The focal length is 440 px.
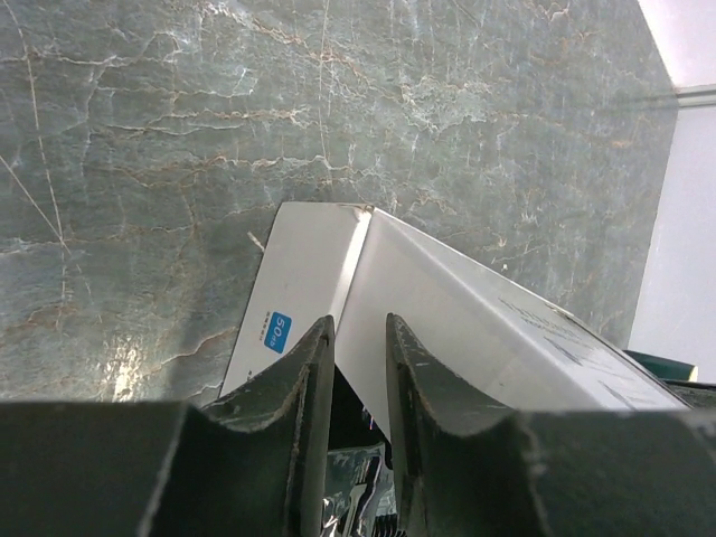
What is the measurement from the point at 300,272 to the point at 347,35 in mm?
131

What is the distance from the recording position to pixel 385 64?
0.25m

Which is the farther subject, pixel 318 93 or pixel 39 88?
pixel 318 93

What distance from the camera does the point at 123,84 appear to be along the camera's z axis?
0.526 feet

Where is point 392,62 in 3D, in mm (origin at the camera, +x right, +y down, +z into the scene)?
(16, -121, 253)

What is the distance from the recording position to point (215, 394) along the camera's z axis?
8.19 inches

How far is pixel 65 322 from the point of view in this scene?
160 mm

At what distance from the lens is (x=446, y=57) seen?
0.942 feet

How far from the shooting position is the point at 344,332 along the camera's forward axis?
171mm

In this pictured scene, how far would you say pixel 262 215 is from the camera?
0.689ft

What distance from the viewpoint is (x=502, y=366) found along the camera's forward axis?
4.74 inches

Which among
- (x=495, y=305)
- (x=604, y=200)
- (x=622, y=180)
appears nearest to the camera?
(x=495, y=305)

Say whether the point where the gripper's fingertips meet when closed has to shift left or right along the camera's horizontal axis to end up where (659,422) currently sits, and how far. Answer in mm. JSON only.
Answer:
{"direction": "right", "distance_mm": 24}

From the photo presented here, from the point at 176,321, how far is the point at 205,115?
0.291 ft

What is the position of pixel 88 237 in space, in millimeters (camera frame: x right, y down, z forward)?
(-102, -12, 161)

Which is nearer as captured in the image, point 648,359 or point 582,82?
point 582,82

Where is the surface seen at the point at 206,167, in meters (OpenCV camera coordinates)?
(-0.068, -0.044, 0.187)

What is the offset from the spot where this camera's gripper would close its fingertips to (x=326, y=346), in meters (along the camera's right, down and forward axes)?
(-0.009, 0.003, -0.027)

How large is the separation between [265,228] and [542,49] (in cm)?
30.8

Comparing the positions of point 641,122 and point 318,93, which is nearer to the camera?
point 318,93

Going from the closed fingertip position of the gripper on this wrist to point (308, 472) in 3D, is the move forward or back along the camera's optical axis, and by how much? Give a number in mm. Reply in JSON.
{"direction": "back", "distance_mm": 63}

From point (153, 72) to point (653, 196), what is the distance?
0.78 metres

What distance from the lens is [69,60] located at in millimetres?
148

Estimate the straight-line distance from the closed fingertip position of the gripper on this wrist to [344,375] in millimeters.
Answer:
28

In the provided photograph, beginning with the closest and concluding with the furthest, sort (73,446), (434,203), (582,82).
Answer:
(73,446)
(434,203)
(582,82)

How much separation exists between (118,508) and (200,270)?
173mm

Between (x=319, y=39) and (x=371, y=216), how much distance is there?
0.10 meters
